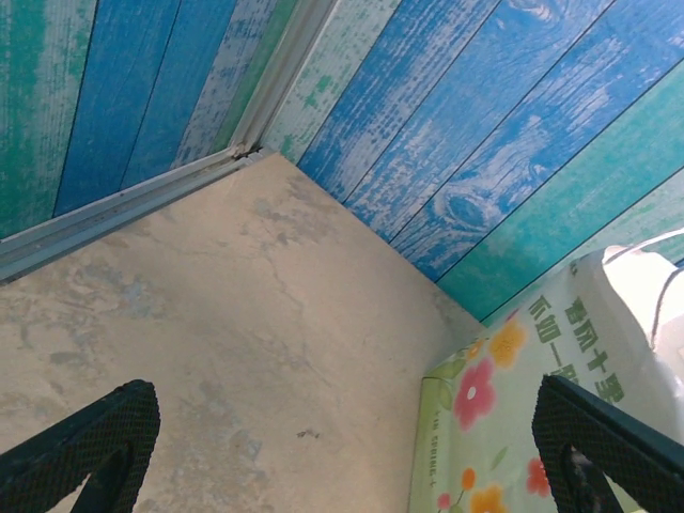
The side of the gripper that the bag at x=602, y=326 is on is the right.
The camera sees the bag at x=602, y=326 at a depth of ten inches.
